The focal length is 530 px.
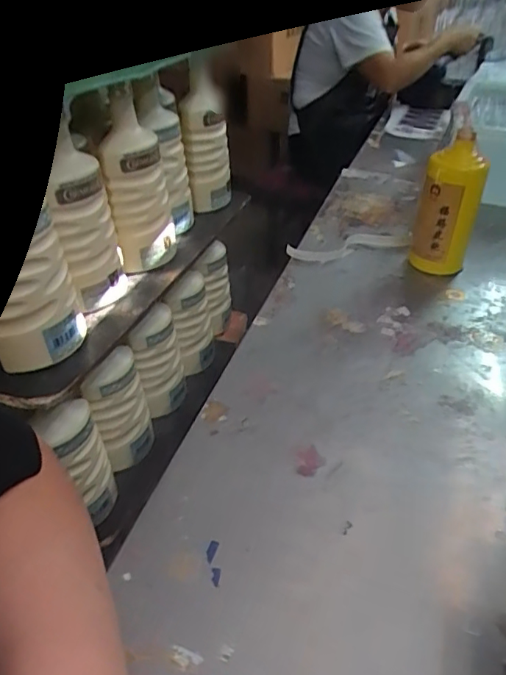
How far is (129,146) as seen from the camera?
616 mm

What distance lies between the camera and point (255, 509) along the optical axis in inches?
17.96

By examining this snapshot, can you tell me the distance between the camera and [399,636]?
37.9 centimetres

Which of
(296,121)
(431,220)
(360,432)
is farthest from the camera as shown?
(296,121)

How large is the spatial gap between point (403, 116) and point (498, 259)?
47.8 cm

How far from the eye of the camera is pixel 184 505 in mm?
455

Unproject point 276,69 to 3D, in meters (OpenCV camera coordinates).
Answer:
(0.078, -0.873, 1.733)

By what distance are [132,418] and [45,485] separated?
42.7cm

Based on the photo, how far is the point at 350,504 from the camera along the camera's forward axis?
467mm

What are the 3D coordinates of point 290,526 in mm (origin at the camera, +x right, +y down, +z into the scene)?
(31, 158, 446)

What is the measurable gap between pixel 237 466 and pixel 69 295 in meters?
0.26

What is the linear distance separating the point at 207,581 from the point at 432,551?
18.3 centimetres

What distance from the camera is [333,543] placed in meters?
0.44

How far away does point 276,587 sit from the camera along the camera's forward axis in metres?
0.41

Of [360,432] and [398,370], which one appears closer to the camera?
[360,432]

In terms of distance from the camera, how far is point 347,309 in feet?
2.32

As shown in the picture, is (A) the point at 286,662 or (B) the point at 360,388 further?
(B) the point at 360,388

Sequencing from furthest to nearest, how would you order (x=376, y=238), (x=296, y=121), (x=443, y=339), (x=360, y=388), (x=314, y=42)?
(x=296, y=121)
(x=314, y=42)
(x=376, y=238)
(x=443, y=339)
(x=360, y=388)

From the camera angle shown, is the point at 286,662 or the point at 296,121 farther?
the point at 296,121

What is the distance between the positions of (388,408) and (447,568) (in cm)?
17.6

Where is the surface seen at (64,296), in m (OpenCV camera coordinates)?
(-0.197, -0.043, 0.556)

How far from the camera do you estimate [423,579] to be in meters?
0.42

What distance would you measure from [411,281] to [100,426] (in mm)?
483
